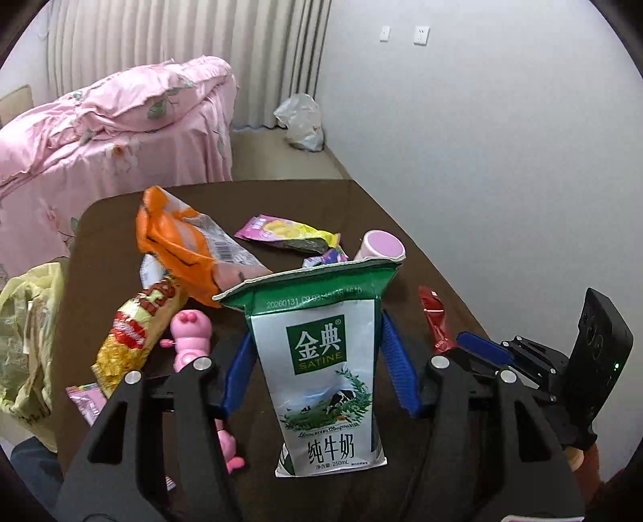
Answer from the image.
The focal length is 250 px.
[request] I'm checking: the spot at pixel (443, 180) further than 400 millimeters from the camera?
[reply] yes
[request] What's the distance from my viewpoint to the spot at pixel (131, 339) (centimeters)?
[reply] 14.8 centimeters
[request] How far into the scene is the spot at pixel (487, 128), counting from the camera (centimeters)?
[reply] 52.1 centimeters
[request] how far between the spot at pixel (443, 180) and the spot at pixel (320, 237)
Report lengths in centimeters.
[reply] 66.5 centimeters
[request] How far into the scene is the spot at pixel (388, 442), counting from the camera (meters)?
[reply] 0.172 meters
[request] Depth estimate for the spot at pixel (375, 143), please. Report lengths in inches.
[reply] 44.5 inches
